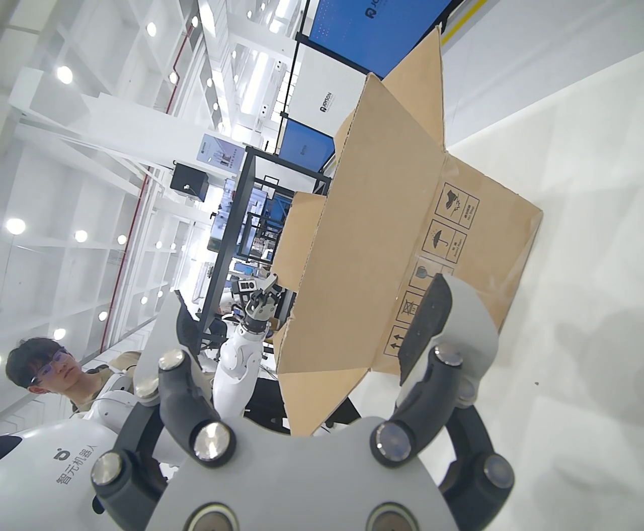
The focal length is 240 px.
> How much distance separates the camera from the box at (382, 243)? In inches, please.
It's 8.9 inches away.
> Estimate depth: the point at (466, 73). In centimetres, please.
149.6 centimetres, roughly.
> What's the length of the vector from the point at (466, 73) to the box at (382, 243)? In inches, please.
Estimated: 81.8 inches.
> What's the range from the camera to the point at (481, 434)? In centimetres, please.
7.3 centimetres from the camera.
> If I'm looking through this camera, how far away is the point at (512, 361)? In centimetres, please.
Maybe 26.7 centimetres.
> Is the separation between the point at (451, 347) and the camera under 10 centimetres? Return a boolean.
true
